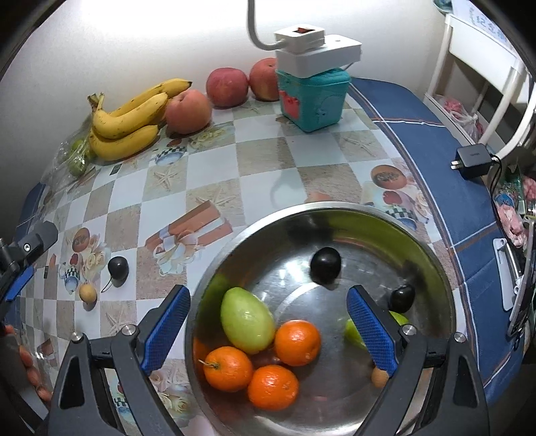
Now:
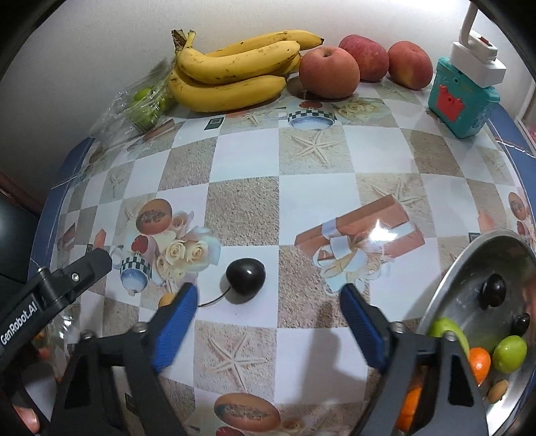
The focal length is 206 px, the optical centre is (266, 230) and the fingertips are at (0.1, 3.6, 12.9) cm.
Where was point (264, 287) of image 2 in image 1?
[129, 274]
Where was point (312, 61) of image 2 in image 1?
[169, 109]
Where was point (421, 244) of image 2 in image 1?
[229, 232]
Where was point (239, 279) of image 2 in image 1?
[112, 269]
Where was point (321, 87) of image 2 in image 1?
[178, 128]
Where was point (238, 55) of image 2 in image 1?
[126, 114]
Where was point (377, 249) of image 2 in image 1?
[192, 241]
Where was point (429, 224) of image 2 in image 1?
[239, 216]
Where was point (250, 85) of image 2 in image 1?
[134, 136]
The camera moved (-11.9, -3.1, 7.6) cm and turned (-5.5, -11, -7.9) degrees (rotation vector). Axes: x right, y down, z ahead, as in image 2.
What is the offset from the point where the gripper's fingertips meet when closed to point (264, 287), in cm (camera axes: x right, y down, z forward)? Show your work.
Same point in image 1: (129, 274)
Lens distortion: too large to triangulate
Depth by eye ≈ 14.7 cm
Right of the camera = (x - centre x) × depth / focal length = (264 - 266) × 14.7 / 206 = -0.1 cm
Down from the camera = (y - centre y) × depth / focal length = (287 - 230) × 14.7 / 206 = 4.1 cm
Offset = (right, down, depth) - fingertips = (-0.1, 4.1, 14.7) - (0.1, 3.6, 12.9) = (-0.2, 0.5, 1.8) cm
Would closing now pinch that exact spot? no
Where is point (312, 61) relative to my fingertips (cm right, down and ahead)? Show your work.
Same point in image 1: (169, 109)
Lens distortion: too large to triangulate
Depth by eye ≈ 16.5 cm
Right of the camera ≈ 5.0 cm
Down from the camera ≈ -18.5 cm
Offset = (right, down, depth) - fingertips = (5.0, -18.5, 16.5) - (0.1, 3.6, 12.9) = (4.9, -22.1, 3.6) cm
Would closing now pinch that exact spot? no
